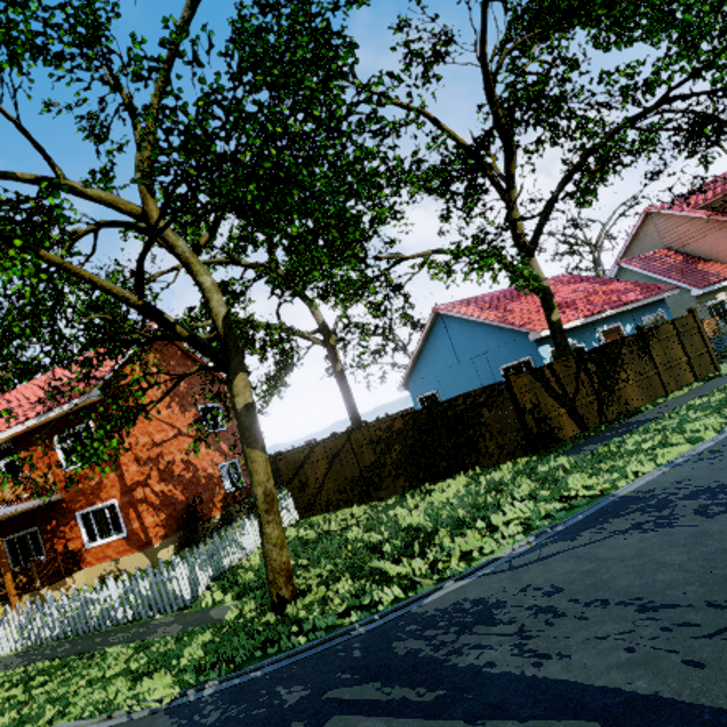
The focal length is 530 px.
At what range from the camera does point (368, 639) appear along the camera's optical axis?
277 inches

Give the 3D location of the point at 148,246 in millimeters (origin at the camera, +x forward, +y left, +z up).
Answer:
(8733, 3709, 1967)

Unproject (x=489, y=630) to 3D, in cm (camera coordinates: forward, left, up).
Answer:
(624, -146, -319)

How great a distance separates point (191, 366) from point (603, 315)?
1963cm

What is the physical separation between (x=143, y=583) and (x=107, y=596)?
1.14 meters

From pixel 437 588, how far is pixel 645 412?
41.0 ft

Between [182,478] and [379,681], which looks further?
[182,478]

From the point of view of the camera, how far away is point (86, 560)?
18.2m

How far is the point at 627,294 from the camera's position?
28.2m

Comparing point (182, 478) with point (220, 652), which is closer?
point (220, 652)

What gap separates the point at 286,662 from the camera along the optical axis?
710 cm

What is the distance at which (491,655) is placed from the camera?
5.66 metres

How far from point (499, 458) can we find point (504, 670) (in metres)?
11.6

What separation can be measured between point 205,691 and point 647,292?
28174mm

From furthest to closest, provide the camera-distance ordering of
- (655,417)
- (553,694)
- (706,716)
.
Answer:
(655,417)
(553,694)
(706,716)

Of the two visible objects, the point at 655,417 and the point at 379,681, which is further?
the point at 655,417

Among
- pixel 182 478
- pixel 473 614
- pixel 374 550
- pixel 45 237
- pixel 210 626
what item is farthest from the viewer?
pixel 182 478

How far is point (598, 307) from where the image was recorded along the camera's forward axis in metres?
26.3

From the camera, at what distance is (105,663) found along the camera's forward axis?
9.09 m

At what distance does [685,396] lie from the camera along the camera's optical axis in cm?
1850

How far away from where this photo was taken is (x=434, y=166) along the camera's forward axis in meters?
21.7

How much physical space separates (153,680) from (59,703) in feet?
5.78

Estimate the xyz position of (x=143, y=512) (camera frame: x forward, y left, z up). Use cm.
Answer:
(1826, 816, -554)
